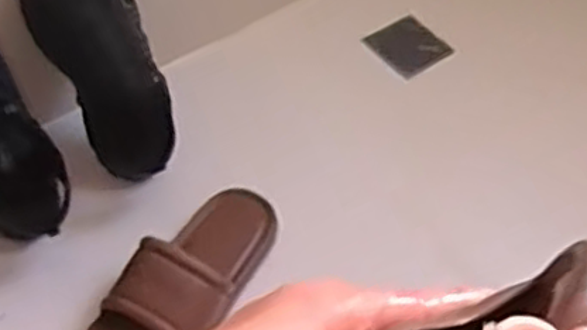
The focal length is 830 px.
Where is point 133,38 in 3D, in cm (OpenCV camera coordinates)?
(-17.2, -13.6, 88.4)

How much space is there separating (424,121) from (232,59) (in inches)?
11.16

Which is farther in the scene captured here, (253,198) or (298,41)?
(298,41)

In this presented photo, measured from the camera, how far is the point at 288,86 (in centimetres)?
117.1

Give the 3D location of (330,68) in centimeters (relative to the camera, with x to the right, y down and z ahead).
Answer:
(5.2, -13.8, 120.1)

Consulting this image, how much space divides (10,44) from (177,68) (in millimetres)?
262

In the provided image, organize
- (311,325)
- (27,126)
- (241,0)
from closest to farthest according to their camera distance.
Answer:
(311,325) → (27,126) → (241,0)

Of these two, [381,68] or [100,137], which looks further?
[381,68]

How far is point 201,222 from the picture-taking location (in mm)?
966

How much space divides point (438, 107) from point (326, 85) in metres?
0.160

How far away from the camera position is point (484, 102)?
1.204 m

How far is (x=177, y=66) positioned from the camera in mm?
1153

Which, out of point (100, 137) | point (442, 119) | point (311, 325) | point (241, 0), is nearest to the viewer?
point (311, 325)

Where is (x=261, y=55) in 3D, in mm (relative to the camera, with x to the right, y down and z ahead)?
(-46, -155, 1183)

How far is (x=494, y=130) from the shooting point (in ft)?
3.876

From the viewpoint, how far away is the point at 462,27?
49.31 inches

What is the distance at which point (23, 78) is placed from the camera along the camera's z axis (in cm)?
98.7

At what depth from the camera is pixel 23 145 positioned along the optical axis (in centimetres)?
83.1

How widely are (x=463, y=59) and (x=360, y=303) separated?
92.2 centimetres

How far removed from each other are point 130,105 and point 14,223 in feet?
0.637

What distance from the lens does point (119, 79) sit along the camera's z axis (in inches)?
35.39

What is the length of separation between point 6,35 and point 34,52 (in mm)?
42

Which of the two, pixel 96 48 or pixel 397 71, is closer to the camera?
pixel 96 48
